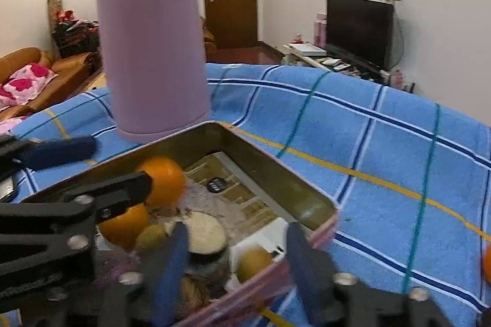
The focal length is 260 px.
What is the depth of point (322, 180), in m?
0.23
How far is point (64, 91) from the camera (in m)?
2.09
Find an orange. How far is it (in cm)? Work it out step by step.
Position in the image: (168, 176)
Endpoints: (155, 156), (170, 205)
Size in pixels = sqrt((170 - 155)^2 + (205 - 156)^2) = 51 px
Physical size: about 4.0 cm
Distance = focal length * physical size / size in pixels = 260 * 4.0 / 51 = 20.4 cm
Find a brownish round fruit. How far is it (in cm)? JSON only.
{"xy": [121, 230], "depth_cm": 16.2}
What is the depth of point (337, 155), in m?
0.25
